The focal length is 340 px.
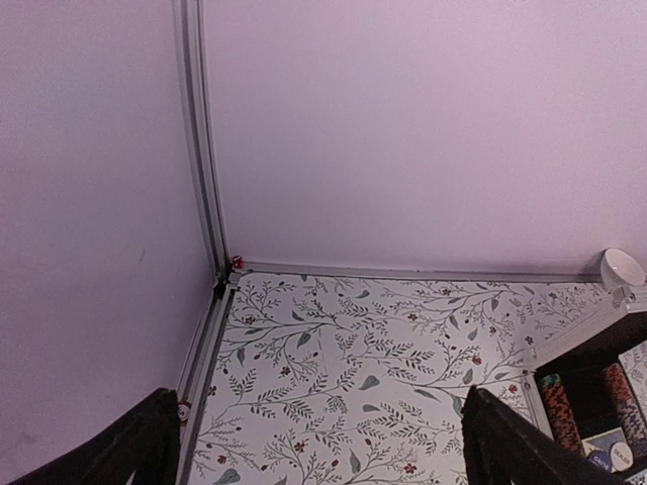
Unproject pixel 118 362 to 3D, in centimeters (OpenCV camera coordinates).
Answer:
(-21.8, 13.5, 31.3)

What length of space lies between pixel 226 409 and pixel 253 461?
0.080 metres

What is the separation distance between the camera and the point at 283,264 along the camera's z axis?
631 millimetres

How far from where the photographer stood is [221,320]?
20.46 inches

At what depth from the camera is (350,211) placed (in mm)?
570

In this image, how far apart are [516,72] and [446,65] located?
111mm

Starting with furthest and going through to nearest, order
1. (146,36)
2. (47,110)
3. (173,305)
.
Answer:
1. (173,305)
2. (146,36)
3. (47,110)

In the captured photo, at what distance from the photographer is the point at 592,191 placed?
1.675ft

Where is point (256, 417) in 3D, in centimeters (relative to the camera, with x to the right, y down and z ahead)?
(-8.2, 23.1, 39.7)

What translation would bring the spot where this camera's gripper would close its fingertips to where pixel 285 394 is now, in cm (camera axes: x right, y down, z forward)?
(-4.6, 15.8, 33.3)

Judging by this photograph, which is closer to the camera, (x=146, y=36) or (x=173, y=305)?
(x=146, y=36)

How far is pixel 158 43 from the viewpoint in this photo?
0.337m

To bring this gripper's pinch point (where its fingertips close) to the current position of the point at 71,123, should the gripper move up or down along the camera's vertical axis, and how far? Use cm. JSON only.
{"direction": "up", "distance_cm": 14.6}

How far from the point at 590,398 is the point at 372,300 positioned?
40.1 cm

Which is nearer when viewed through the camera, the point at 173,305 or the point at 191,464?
the point at 191,464

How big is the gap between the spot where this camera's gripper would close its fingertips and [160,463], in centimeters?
5.1

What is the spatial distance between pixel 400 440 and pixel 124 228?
1.350 ft

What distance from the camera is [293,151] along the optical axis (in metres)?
0.507

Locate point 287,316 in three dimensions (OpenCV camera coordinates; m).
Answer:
(-0.051, 0.125, 0.532)

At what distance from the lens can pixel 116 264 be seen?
1.036 feet

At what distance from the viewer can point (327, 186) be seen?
1.777 ft

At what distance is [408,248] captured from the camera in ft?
2.004

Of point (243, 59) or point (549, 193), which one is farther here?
point (549, 193)

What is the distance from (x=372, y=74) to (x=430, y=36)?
0.097 m

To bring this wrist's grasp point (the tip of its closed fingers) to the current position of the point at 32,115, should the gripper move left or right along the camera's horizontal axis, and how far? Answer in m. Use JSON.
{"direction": "left", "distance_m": 0.206}

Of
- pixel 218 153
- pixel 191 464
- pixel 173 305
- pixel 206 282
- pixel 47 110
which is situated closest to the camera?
pixel 47 110

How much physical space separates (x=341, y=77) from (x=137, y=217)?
31.7cm
